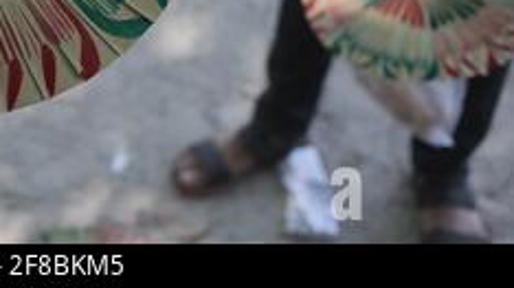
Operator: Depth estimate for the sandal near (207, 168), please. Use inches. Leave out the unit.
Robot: 125.2
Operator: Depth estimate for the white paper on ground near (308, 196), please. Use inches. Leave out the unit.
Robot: 124.2
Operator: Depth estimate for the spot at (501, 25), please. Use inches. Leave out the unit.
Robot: 101.9
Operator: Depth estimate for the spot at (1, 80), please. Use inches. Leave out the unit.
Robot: 74.9
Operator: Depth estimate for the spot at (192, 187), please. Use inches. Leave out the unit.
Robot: 124.6
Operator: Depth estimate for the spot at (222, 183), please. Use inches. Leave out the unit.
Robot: 125.5
